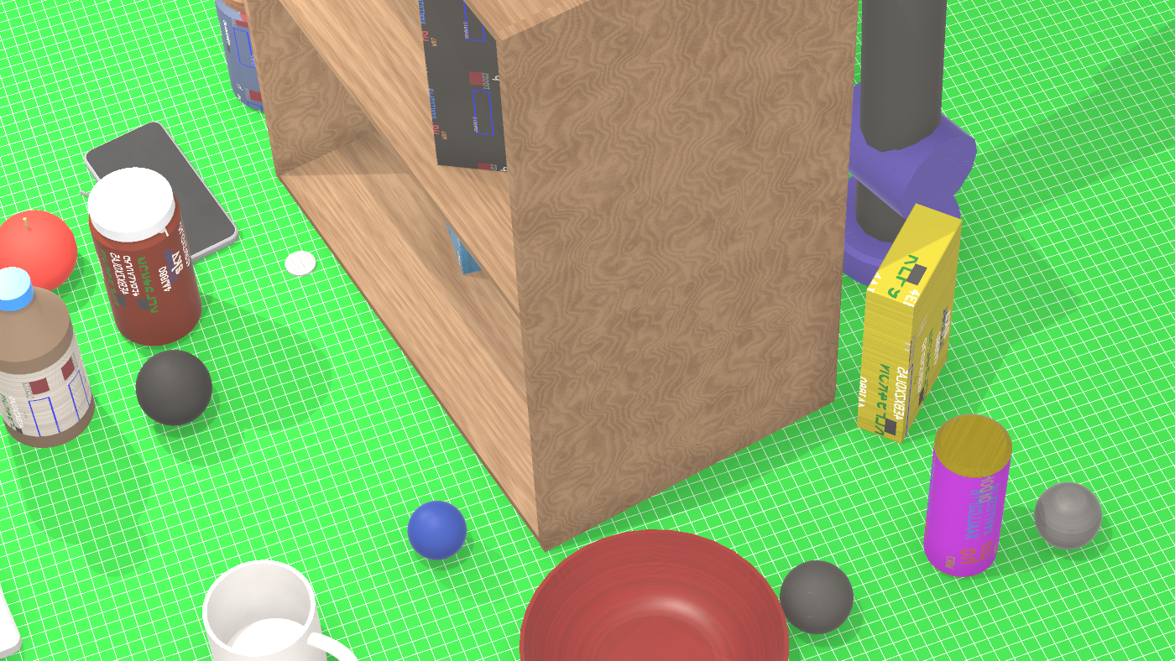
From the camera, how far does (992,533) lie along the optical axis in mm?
2011

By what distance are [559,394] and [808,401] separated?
0.262 m

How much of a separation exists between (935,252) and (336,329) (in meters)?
0.478

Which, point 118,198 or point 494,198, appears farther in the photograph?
point 118,198

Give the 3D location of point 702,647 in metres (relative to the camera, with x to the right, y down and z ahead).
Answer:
(0.081, 0.222, 2.016)

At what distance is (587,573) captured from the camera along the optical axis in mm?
2031

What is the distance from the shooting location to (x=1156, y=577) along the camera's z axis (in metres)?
2.043

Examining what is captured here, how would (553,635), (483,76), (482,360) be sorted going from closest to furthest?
(483,76) < (553,635) < (482,360)

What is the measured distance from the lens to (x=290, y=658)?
6.420 feet

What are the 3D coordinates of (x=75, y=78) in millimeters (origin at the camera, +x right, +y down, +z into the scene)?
(-422, -208, 2372)

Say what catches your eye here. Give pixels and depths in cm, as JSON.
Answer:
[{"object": "ball", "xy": [1067, 515], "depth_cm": 202.5}]

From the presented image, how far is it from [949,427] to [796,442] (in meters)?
0.186

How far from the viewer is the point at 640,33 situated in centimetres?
171.0

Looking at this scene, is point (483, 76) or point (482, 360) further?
point (482, 360)

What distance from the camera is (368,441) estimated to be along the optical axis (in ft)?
7.016

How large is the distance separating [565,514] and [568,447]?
0.079 metres

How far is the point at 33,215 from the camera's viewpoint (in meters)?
2.206

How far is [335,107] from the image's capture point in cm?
226.8
